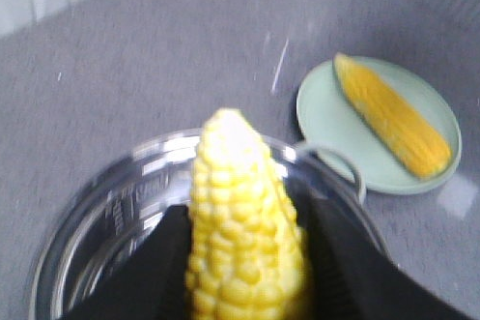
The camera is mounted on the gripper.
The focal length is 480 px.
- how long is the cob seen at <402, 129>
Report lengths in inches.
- about 7.4 in
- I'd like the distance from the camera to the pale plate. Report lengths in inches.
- about 22.5 in
